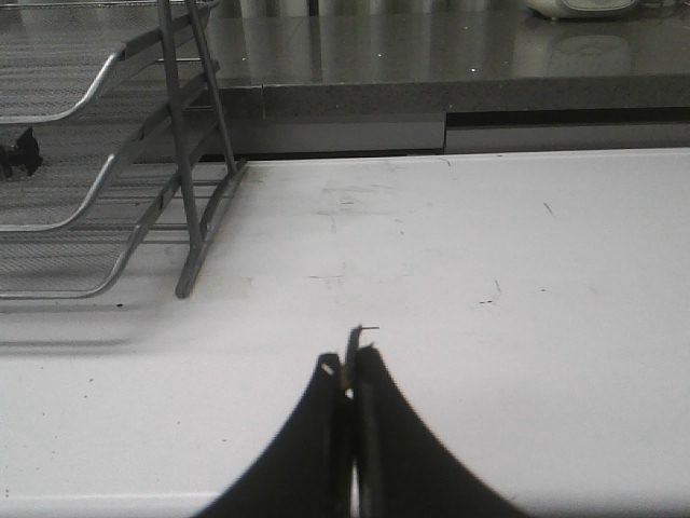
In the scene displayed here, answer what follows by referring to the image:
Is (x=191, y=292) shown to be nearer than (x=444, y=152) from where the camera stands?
Yes

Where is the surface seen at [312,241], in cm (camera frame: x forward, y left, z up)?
(51.1, 2.9, 0.5)

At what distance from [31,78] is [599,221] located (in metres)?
0.522

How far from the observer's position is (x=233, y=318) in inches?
16.12

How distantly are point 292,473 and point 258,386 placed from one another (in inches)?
11.29

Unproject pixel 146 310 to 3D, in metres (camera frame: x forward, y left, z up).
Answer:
(0.421, 0.154, -0.050)

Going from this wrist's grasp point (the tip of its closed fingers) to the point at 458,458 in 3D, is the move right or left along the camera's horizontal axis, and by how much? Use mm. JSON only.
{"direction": "right", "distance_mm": 62}

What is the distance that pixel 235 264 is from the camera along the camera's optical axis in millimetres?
478

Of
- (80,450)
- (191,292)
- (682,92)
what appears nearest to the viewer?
(80,450)

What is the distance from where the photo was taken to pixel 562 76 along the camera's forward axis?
0.639 meters

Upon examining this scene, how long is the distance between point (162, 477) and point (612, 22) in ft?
3.507

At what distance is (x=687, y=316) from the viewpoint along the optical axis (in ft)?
1.299

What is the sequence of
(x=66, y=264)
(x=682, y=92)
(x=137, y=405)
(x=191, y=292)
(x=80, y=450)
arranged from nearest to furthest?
(x=80, y=450) < (x=137, y=405) < (x=191, y=292) < (x=66, y=264) < (x=682, y=92)

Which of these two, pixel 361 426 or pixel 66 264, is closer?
pixel 361 426

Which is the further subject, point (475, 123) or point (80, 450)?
point (475, 123)

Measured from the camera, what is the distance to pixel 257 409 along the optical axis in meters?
0.330

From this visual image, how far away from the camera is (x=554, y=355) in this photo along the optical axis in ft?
1.193

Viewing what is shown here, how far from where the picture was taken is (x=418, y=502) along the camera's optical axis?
0.207ft

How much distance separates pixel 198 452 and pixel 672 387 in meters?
0.291

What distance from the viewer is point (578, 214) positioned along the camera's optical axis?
542 mm

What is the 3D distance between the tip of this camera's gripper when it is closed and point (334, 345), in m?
0.266

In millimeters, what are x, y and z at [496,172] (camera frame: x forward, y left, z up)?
(639, -186, 89)

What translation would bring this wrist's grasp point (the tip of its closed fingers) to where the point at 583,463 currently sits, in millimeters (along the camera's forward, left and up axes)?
(174, -128, -85)

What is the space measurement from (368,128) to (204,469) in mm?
476

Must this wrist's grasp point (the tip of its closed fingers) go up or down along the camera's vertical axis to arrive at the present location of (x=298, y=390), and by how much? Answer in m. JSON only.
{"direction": "down", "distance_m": 0.061}

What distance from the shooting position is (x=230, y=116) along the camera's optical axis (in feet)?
2.152

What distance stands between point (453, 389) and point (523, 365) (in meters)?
0.054
